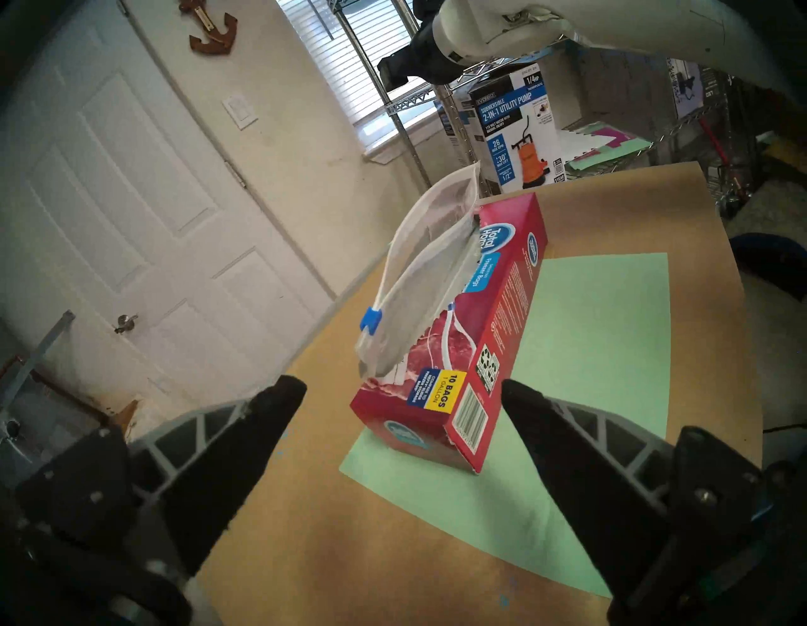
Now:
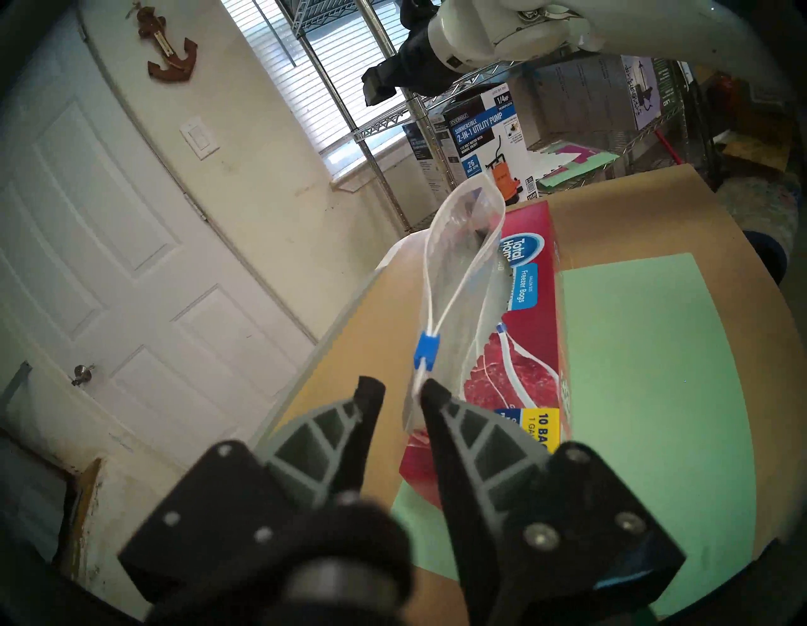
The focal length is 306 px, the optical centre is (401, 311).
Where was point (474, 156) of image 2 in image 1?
[500, 135]
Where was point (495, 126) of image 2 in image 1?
[523, 107]
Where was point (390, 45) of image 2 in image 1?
[415, 24]
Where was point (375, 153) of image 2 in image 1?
[407, 126]
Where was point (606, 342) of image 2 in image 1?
[558, 329]
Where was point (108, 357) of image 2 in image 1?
[152, 309]
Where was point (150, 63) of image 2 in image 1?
[192, 37]
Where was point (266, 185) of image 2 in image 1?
[301, 155]
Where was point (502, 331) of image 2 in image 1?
[451, 309]
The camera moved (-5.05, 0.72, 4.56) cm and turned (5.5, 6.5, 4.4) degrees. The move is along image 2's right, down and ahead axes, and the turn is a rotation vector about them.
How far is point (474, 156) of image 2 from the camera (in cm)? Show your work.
Match in image 1: (500, 135)
Lens distortion: too large to triangulate
Depth by eye ≈ 71.2 cm
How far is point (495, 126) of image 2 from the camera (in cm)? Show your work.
Match in image 1: (523, 107)
Lens distortion: too large to triangulate
Depth by eye ≈ 70.3 cm
